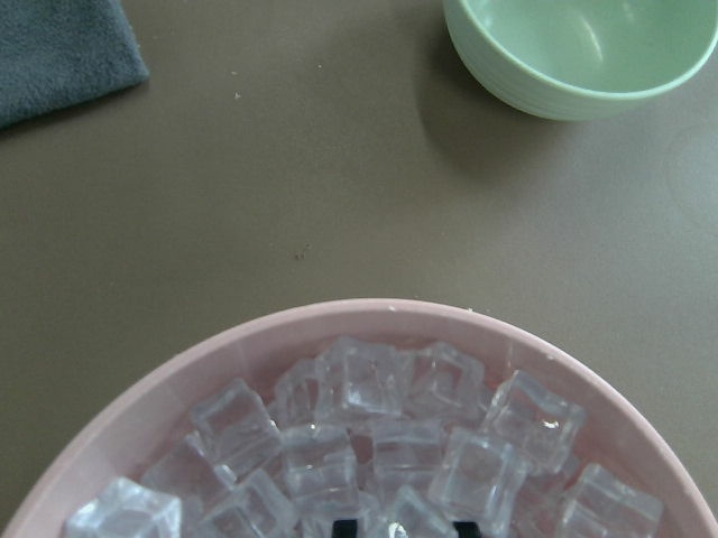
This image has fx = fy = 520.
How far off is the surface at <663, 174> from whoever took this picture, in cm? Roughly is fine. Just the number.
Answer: 28
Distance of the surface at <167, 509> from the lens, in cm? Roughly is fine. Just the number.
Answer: 15
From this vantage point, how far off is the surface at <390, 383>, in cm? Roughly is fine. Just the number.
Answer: 18
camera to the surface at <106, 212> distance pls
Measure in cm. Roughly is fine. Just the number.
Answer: 24
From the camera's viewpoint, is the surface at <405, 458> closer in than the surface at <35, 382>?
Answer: yep
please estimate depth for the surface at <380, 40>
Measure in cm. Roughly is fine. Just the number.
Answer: 28
